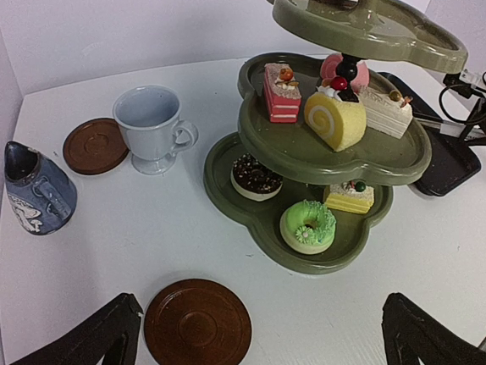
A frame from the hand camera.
Operator: In the photo, does the yellow roll at x=339, y=121 appear to the left of the hand?
Robot: No
Operator: is the blue-grey pot at x=42, y=193 more right than the gripper fingers
Robot: No
Operator: Test item: indicate whether the white mug at x=146, y=111 is located left or right of the gripper.
Robot: Left
Operator: Estimate how much forward motion is left before the fingertips draw level with the white mug at x=146, y=111.
Robot: Around 292 millimeters
